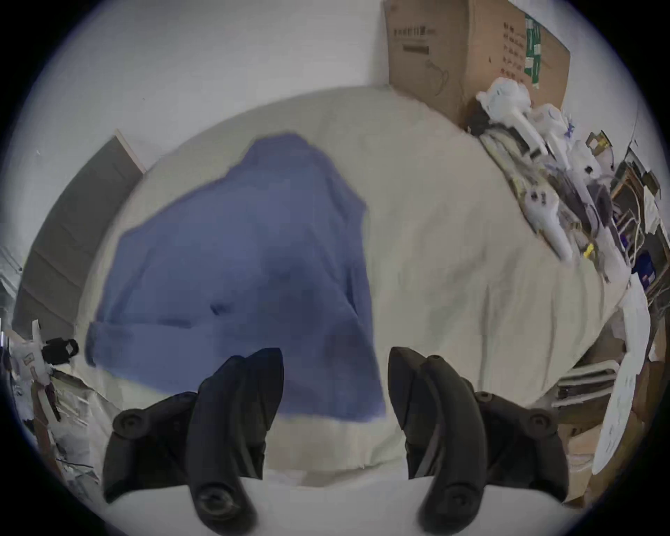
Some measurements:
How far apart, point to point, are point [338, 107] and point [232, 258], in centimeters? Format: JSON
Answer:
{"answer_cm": 56.2}
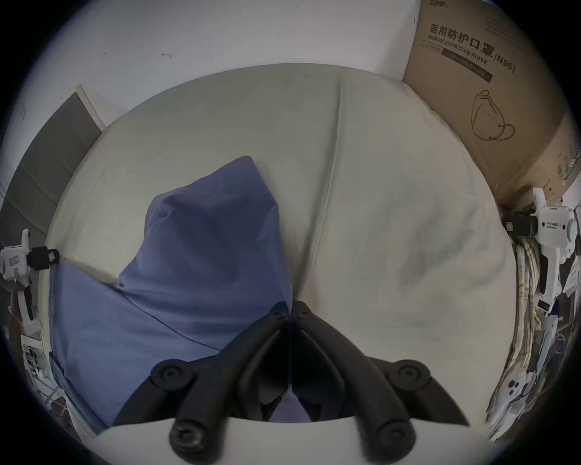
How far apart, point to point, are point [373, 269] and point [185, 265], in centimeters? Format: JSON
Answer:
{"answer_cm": 16.3}
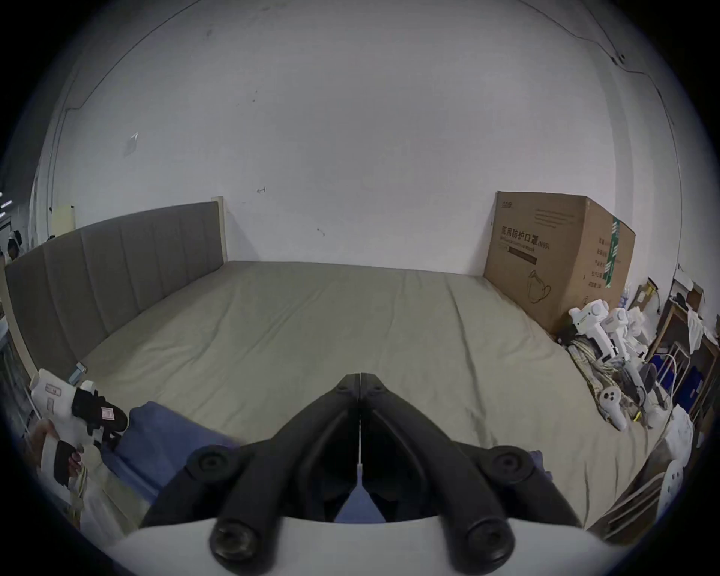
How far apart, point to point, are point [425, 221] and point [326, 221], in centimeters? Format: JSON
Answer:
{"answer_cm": 49.6}
